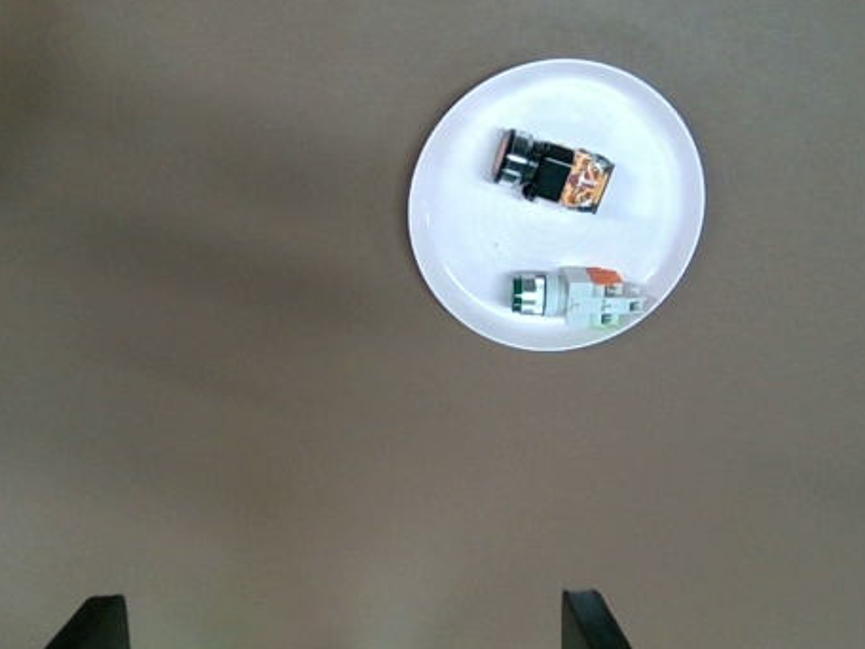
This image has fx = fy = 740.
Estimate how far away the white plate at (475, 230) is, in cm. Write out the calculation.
Real size ≈ 18.3 cm
Opposite edges: (410, 204), (702, 204)
Apparent size = 702 - 410 = 292 px
Distance from the camera = focal length · real size / apparent size = 740 · 18.3 / 292 = 46.4 cm
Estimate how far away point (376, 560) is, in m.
0.577
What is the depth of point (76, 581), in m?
0.606
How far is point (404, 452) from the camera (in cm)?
54.3
